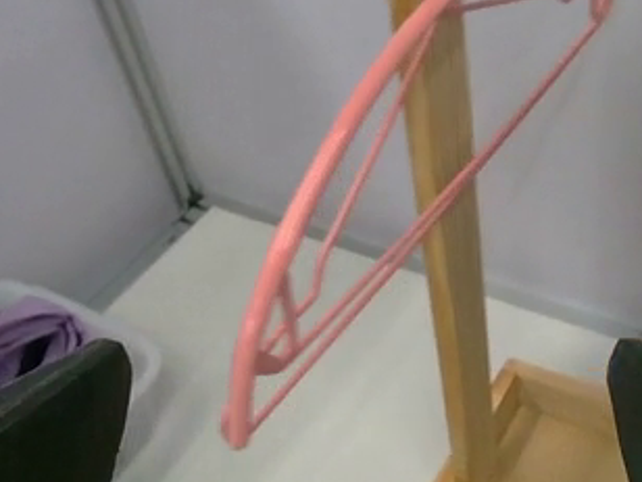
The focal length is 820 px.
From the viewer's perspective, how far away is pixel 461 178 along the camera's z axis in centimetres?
47.2

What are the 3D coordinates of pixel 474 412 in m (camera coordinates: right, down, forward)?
(0.116, 0.128, 0.605)

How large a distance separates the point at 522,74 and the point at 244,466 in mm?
443

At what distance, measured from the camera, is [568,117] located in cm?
70.5

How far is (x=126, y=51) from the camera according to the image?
990 mm

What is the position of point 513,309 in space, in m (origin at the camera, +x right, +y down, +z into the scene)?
(0.206, 0.073, 0.858)

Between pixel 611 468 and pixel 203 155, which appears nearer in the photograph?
pixel 611 468

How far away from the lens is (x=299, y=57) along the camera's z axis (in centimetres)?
85.5

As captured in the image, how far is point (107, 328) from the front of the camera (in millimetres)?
805

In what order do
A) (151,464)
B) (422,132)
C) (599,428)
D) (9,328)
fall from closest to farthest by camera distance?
(422,132)
(9,328)
(599,428)
(151,464)

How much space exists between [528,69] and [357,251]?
1.145 feet

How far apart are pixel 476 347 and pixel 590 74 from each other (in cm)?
25.9

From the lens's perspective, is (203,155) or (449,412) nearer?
(449,412)

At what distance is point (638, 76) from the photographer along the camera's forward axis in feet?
2.090

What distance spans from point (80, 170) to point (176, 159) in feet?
0.455

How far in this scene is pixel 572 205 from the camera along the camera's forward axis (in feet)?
2.507

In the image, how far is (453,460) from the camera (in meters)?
0.640

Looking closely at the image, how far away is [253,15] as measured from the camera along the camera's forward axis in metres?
0.854

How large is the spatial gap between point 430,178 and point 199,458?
1.519 feet

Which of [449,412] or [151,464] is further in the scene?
[151,464]

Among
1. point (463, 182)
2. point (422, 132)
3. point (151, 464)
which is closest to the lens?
point (422, 132)

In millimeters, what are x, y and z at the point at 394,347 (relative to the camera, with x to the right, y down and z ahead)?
(79, 111, 851)

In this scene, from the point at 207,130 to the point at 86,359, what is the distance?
0.920m
